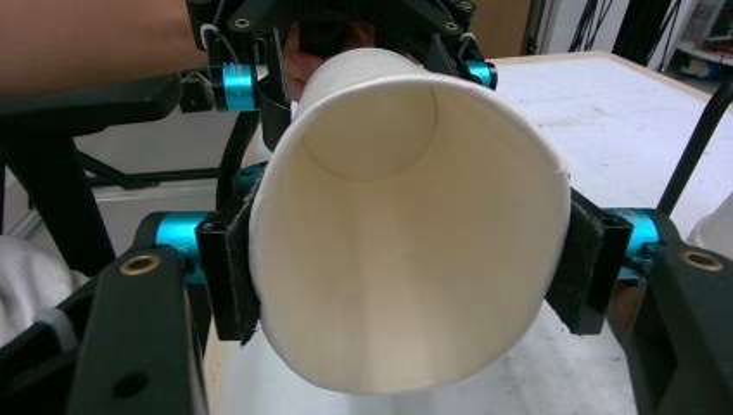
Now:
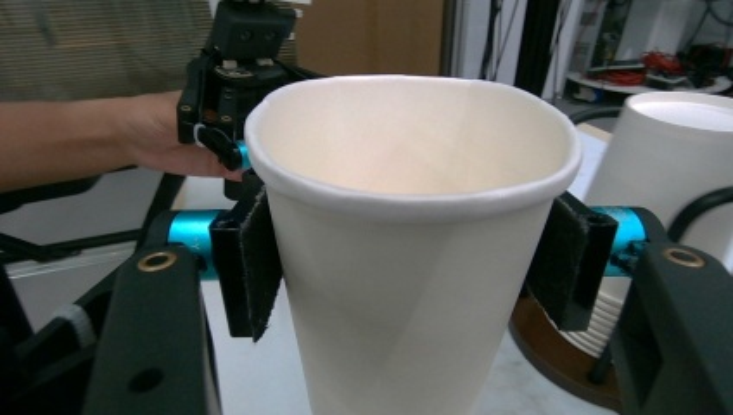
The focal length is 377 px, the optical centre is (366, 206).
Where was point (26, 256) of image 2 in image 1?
[114, 182]
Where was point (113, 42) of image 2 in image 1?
out of view
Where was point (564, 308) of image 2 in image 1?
on the gripper
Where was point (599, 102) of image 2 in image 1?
[711, 79]
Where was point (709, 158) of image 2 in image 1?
out of view
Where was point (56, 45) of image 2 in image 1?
out of view
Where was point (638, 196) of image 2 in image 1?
out of view
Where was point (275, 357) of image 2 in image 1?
hidden
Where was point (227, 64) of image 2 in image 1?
out of view
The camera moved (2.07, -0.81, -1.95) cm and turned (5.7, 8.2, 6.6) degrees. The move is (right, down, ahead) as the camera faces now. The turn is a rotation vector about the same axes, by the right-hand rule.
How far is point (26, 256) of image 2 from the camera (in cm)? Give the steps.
Match in image 1: (114, 182)
Lens distortion: small
With the camera's turn undone = (114, 182) rotated by (-5.7, -8.2, -6.6) degrees = (27, 255)
Disparity in x = 27 - 26 = 1 px, too small to triangulate
Estimated depth ≈ 109.7 cm
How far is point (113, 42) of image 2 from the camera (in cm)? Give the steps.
Match in image 1: out of view, so can't triangulate
Estimated depth ≈ 133.2 cm
